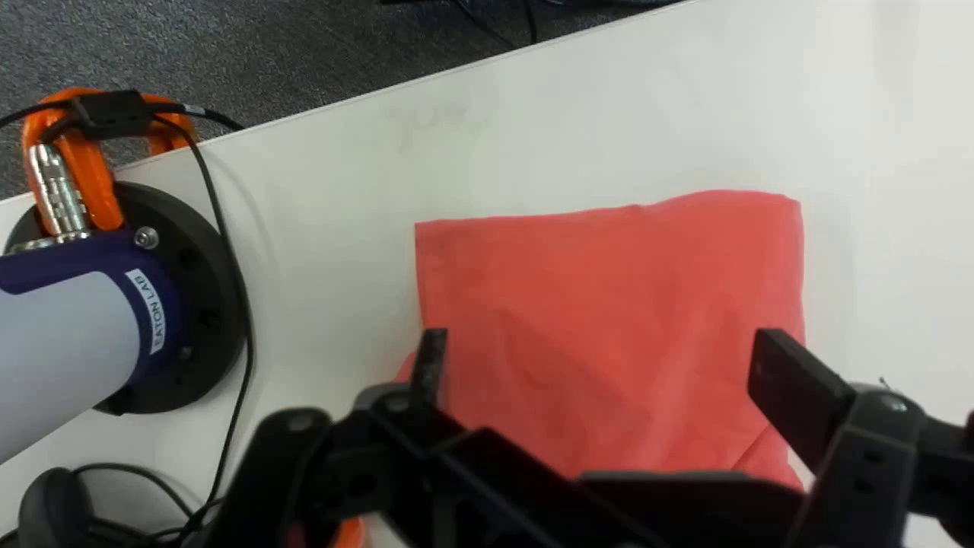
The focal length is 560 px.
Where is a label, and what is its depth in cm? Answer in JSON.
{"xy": [154, 305], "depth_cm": 33.4}
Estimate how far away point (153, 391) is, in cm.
38.3
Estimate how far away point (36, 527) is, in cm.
38.0
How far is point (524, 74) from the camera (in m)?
0.34
